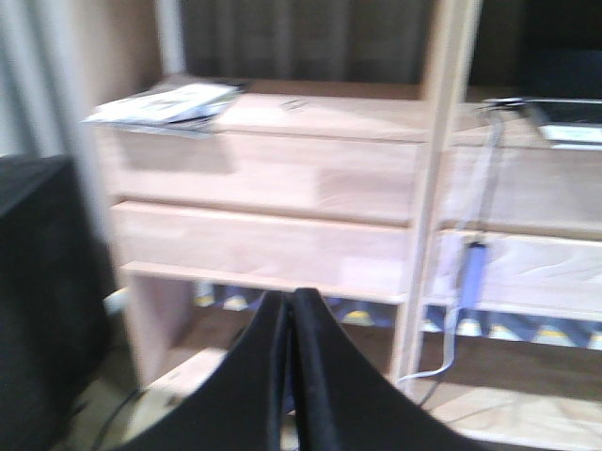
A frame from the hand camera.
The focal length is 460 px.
Calculate the distance from the point at (477, 218) to the point at (91, 320).
1) 0.633 m 2) 1.006 m 3) 1.597 m 4) 0.399 m
2) 1.006 m
I'd like the distance from the camera to the black computer tower seen at (38, 292).
1) 1.006 m 2) 0.296 m 3) 0.546 m
1) 1.006 m
Work out how far the shelf seen at (283, 173) is from the camera's viewpoint.
1) 0.497 m 2) 0.201 m 3) 0.782 m 4) 0.316 m
3) 0.782 m
What's the camera depth reading for the point at (91, 320)?
1) 0.598 m 2) 1.244 m 3) 5.397 m 4) 2.592 m
2) 1.244 m
how far away is the point at (23, 309) from the camera in this shot
1) 0.295 m 2) 0.963 m 3) 1.740 m 4) 0.533 m
2) 0.963 m
please estimate depth for the point at (477, 218)
1) 0.497 m 2) 1.719 m 3) 0.751 m 4) 1.136 m
3) 0.751 m
